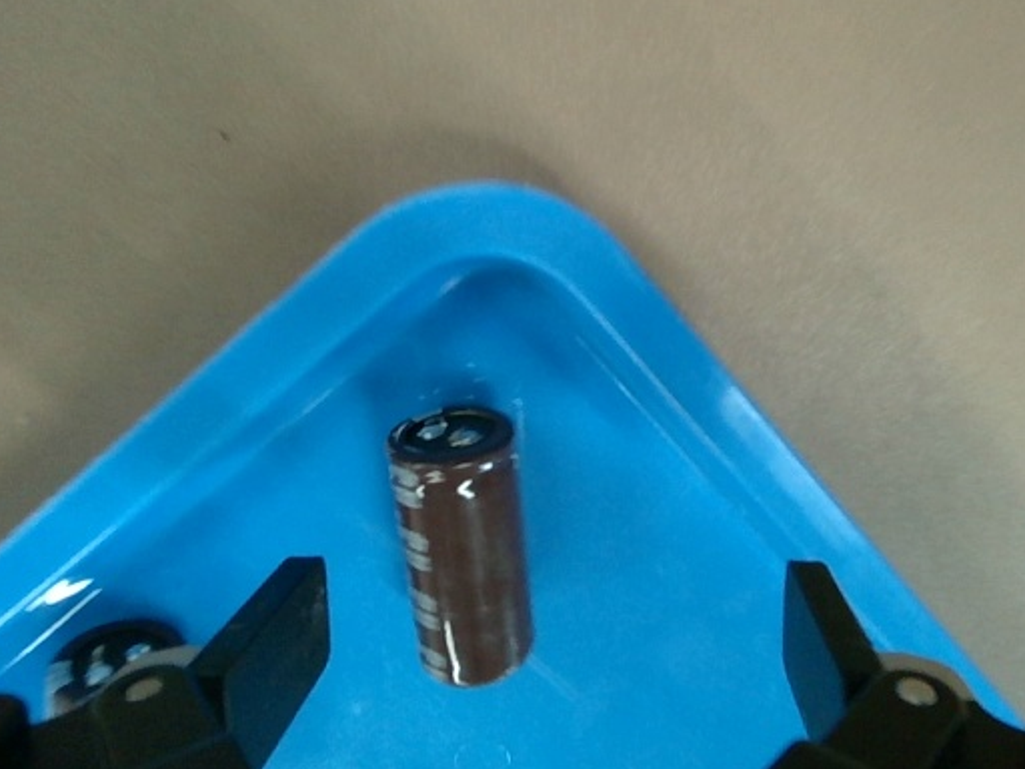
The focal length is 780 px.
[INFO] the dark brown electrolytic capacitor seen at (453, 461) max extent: 7 centimetres
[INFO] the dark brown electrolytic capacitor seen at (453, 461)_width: 3 centimetres
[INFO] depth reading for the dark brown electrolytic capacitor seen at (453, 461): 17 centimetres
